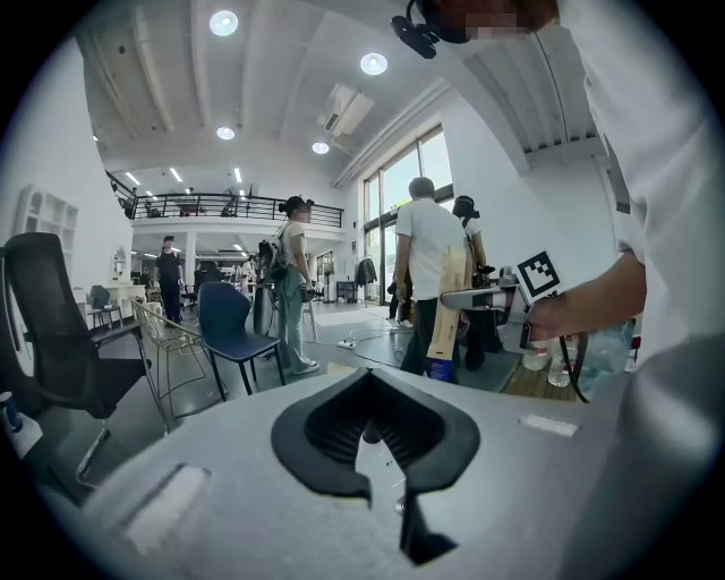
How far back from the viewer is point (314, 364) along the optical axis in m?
1.474

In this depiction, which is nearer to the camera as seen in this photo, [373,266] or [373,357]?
[373,357]

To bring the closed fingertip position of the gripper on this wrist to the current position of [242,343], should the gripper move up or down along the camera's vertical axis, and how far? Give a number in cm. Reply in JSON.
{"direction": "down", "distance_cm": 33.0}

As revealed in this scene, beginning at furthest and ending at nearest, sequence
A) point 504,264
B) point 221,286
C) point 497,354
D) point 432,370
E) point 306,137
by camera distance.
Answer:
point 306,137, point 504,264, point 497,354, point 221,286, point 432,370

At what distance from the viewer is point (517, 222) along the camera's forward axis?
1.837 meters

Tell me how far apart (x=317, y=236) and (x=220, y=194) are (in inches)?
144.28

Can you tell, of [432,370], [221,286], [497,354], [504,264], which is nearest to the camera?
[432,370]

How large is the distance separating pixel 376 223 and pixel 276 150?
4.555m

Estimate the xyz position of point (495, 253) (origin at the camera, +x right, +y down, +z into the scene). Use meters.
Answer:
(1.952, -0.492, 2.161)

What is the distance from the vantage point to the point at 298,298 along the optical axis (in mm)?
1328

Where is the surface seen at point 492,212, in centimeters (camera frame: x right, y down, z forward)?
(195.0, -113.2, 213.6)

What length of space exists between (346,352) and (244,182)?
7.143m

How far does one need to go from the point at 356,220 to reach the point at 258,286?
4774 millimetres

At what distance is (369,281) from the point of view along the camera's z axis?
4811 mm

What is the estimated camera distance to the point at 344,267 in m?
6.090

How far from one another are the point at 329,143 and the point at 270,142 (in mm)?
2224

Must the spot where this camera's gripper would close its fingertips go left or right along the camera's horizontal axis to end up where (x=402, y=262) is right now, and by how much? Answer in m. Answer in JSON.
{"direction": "right", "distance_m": 0.223}

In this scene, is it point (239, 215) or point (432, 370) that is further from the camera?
point (239, 215)

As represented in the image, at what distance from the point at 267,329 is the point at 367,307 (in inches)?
140.03

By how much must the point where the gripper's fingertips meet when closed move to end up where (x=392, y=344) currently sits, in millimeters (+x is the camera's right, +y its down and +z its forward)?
(343, 699, 1979)

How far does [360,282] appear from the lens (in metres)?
4.886

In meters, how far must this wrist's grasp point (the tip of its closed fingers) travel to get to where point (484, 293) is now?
0.231

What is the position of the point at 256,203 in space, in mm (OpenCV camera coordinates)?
(-3566, -2729, 4734)

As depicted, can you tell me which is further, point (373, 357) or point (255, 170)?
point (255, 170)

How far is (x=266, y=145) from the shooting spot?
4.461 meters

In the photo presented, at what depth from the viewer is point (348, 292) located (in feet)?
18.527

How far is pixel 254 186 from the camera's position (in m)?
4.927
